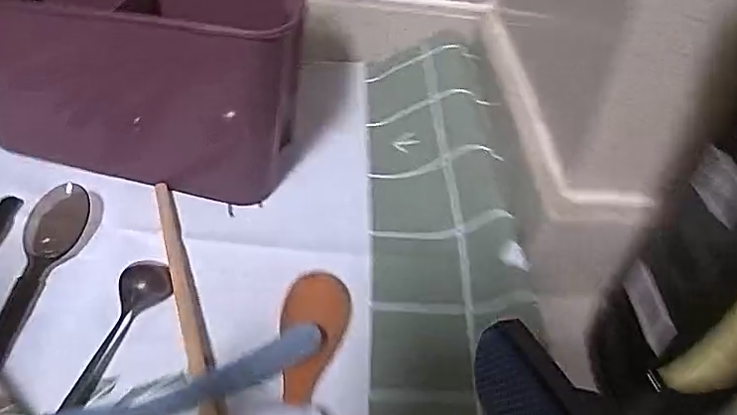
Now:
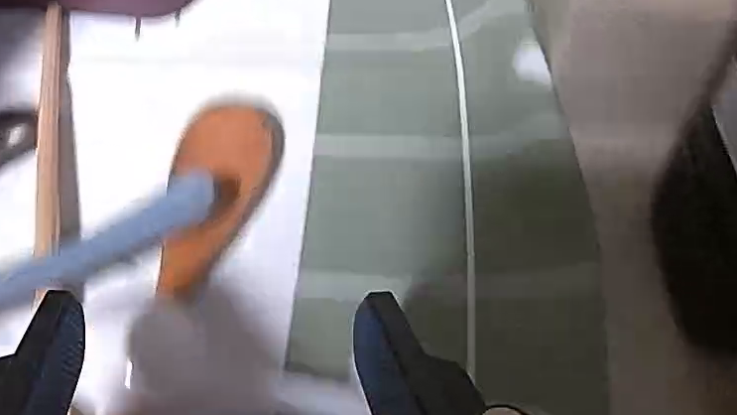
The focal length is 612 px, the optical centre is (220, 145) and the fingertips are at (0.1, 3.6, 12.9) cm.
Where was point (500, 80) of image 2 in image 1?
[491, 266]
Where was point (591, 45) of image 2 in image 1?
[552, 244]
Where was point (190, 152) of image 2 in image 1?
[295, 310]
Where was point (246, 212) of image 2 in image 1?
[332, 350]
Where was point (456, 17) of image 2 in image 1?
[462, 222]
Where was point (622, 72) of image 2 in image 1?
[569, 259]
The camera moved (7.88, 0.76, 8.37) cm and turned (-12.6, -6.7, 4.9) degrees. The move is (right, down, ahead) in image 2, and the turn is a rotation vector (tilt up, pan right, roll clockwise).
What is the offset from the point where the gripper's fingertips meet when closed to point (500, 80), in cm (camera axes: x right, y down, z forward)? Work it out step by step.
Match in image 1: (491, 266)
Lens distortion: too large to triangulate
Depth ≈ 18.2 cm
Right of the camera ≈ 9.0 cm
Down from the camera ≈ -2.1 cm
Offset = (right, down, depth) − fingertips = (9.0, -2.1, 18.2) − (0.1, 3.6, 12.9) = (8.9, -5.7, 5.3) cm
If I closed now, would that point be between the fingertips? no
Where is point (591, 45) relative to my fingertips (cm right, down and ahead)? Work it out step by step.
Match in image 1: (552, 244)
Lens distortion: too large to triangulate
Depth ≈ 15.9 cm
Right of the camera ≈ 11.3 cm
Down from the camera ≈ -3.0 cm
Offset = (right, down, depth) − fingertips = (11.3, -3.0, 15.9) − (0.1, 3.6, 12.9) = (11.2, -6.6, 3.0) cm
If I closed now, would that point be between the fingertips? no
